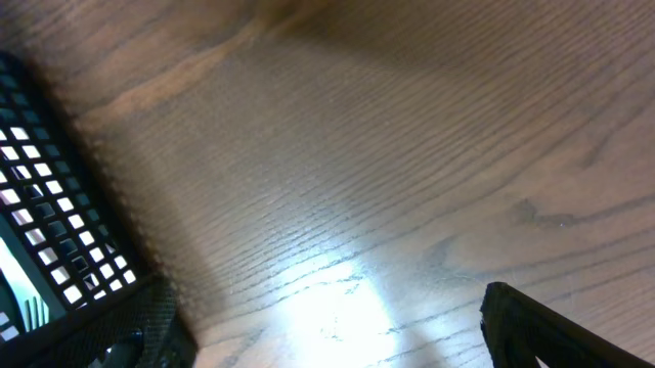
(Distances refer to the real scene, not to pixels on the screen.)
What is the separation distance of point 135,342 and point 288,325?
7.48 inches

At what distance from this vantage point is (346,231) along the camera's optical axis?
0.785 feet

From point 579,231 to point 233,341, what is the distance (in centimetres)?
26.9

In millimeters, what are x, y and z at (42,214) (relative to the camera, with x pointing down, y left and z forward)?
(18, 157, 183)

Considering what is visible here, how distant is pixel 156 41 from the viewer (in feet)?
0.722

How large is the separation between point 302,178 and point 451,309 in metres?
0.148

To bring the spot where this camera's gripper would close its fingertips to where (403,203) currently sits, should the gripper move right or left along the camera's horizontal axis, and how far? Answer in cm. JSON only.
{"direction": "right", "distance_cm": 5.6}

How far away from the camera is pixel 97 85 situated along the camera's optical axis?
0.227 m

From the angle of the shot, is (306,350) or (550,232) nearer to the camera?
(550,232)

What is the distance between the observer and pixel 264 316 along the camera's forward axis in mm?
254

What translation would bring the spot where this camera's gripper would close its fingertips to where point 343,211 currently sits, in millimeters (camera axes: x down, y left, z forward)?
(-15, -14, 142)

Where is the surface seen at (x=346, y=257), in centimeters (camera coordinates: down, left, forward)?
(5.4, -1.6, 24.3)

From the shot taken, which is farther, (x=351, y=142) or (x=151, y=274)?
(x=151, y=274)

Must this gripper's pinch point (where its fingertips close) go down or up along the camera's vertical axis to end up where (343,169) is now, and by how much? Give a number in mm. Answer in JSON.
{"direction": "up", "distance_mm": 44}

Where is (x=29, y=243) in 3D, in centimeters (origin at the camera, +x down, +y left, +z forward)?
(3.1, 14.9, 16.5)

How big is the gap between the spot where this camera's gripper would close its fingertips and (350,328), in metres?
0.177

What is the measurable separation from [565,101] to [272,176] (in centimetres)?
20.2

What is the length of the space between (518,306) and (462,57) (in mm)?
180

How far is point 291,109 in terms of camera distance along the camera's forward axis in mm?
225

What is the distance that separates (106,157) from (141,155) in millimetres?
26

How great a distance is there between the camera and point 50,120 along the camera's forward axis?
8.80 inches

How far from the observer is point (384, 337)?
0.254 meters

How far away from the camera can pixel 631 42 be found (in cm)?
20.8

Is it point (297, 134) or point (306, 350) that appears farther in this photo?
point (306, 350)

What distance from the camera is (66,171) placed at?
21.5 centimetres
